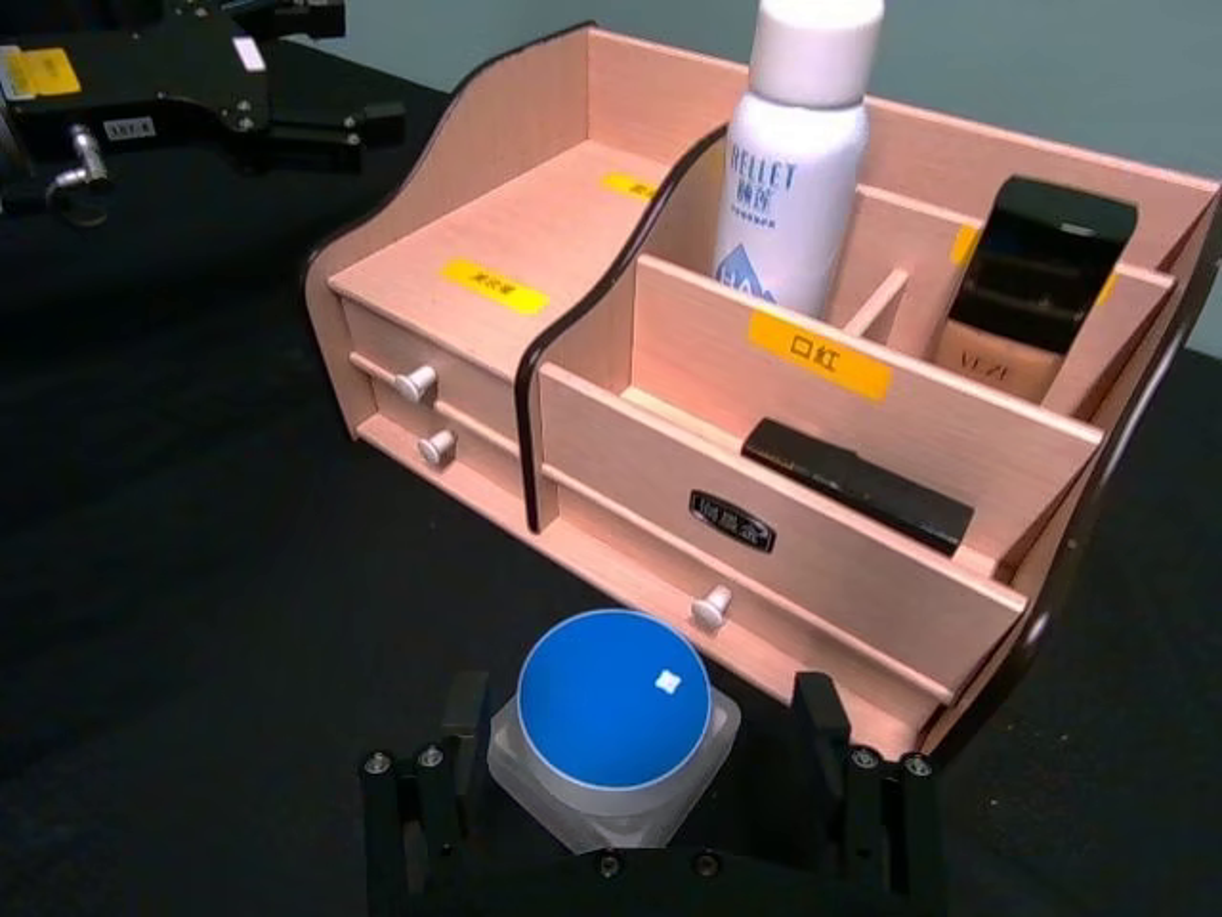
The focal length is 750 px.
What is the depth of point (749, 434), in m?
0.264
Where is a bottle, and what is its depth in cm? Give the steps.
Position in the image: (799, 128)
Endpoints: (728, 132), (860, 161)
Size in pixels = √((860 - 728)² + (161 - 132)²) = 135 px
Physical size ≈ 4.1 cm
Distance = focal length × physical size / size in pixels = 750 × 4.1 / 135 = 22.8 cm
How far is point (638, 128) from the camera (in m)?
0.371
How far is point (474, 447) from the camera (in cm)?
31.5
